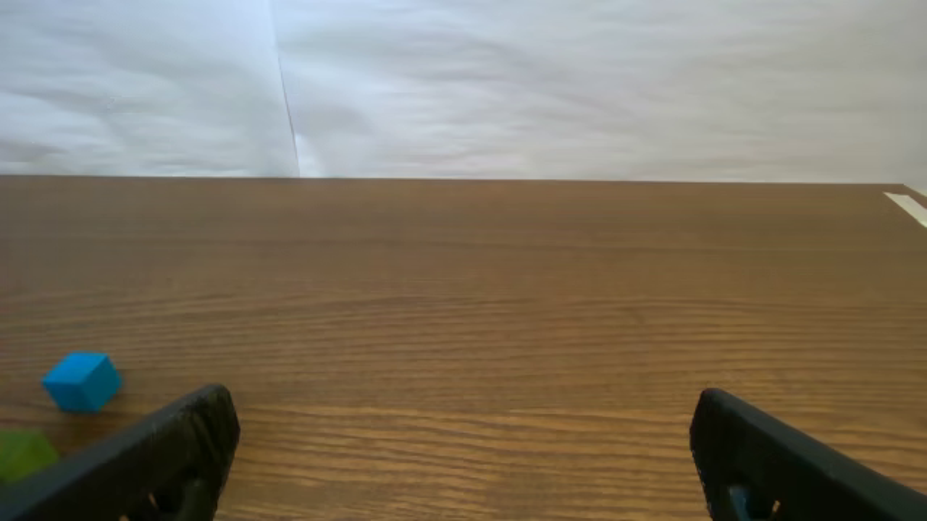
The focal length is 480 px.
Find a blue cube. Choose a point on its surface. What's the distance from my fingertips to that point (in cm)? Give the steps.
Where the fingertips would meet: pixel (462, 411), depth ≈ 9.9 cm
Blue cube: pixel (80, 381), depth ≈ 29.9 cm
Ahead = object depth − fingertip depth = 29.9 − 9.9 = 20.0 cm
Right of the fingertips ≈ -24.3 cm
Down from the fingertips ≈ 4.3 cm
Total distance = √(ahead² + right² + down²) = √(20.0² + (-24.3)² + 4.3²) = 31.8 cm
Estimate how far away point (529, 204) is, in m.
0.575
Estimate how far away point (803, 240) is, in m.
0.504
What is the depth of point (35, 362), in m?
0.349
